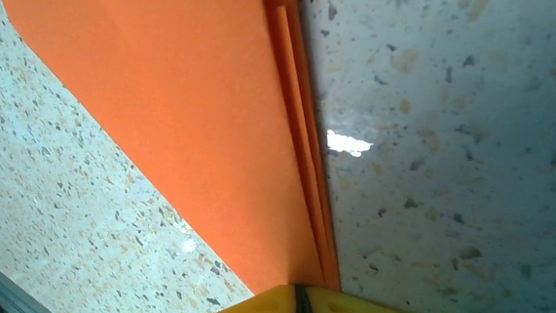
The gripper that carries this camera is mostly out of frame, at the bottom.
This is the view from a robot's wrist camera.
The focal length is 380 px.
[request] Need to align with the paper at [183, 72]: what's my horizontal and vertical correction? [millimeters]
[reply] left 26; up 54
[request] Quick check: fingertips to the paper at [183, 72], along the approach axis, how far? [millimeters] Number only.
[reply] 11
